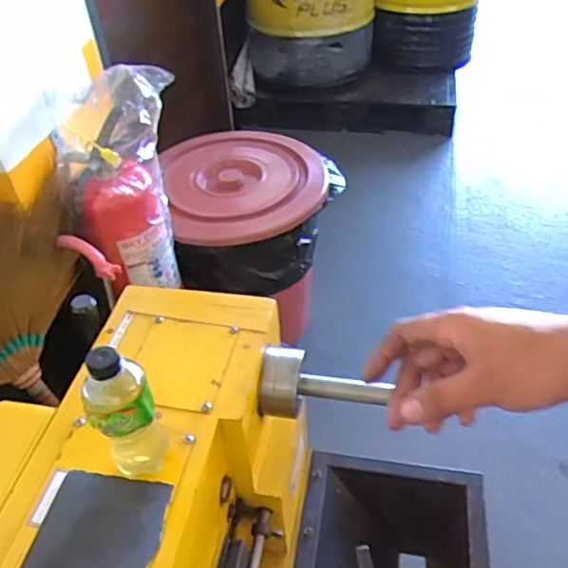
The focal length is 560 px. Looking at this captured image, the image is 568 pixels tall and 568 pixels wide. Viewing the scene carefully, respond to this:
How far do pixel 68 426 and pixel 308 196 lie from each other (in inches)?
34.63

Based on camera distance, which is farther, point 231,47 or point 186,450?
point 231,47

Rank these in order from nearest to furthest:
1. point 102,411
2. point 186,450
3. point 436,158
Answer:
point 102,411
point 186,450
point 436,158

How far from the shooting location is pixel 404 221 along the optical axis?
80.76 inches

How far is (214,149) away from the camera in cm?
151.9

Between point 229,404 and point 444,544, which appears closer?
point 229,404

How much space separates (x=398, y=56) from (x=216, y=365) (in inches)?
90.60

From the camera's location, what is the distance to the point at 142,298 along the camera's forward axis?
30.14 inches

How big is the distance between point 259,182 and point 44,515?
3.329 feet

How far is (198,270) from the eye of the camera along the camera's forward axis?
1.322 m

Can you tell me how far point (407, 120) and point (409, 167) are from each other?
0.393 meters

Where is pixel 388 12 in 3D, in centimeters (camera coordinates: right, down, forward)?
(48.4, -125.0, 258.8)

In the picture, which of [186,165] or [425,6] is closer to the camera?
[186,165]

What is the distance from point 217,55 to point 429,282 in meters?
1.274

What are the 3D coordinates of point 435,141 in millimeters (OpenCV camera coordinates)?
(663, -625, 2455)

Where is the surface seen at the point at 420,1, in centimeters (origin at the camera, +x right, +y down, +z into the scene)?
(61.4, -127.3, 252.9)

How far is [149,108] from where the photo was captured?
1.052m

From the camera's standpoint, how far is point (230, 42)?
259.3 cm

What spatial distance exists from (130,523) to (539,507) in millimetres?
984

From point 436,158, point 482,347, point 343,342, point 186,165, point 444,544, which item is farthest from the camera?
point 436,158

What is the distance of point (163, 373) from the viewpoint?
2.312 feet

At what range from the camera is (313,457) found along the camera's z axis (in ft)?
3.202

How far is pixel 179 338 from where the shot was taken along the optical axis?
0.728m
